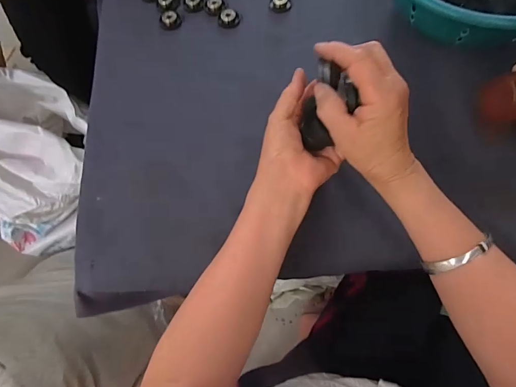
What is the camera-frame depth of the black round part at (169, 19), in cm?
52.7
